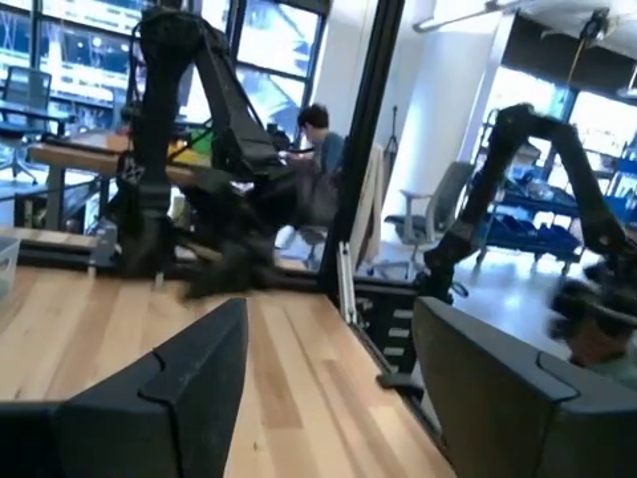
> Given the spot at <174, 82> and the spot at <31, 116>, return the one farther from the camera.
the spot at <31, 116>
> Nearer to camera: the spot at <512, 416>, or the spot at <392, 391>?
the spot at <512, 416>
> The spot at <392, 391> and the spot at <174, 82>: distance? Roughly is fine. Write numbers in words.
fifty-three centimetres
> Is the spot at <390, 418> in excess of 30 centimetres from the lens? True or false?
true
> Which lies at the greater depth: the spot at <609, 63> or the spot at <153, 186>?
the spot at <609, 63>
